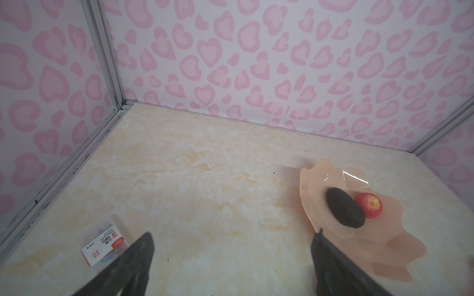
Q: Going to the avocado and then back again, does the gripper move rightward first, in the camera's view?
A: yes
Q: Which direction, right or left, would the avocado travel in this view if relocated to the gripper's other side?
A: left
